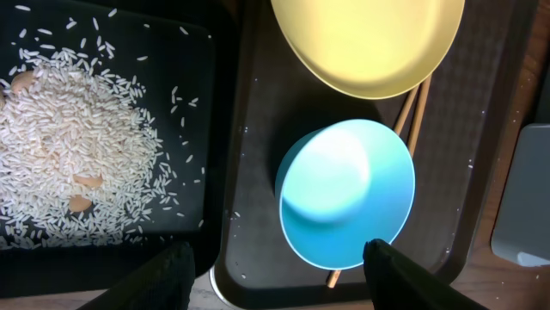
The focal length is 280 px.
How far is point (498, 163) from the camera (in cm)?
33.8
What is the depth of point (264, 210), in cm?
24.4
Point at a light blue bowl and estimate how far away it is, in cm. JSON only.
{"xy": [345, 182], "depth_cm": 26.1}
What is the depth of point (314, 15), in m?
0.23
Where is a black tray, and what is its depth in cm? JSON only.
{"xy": [192, 61], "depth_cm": 20.3}
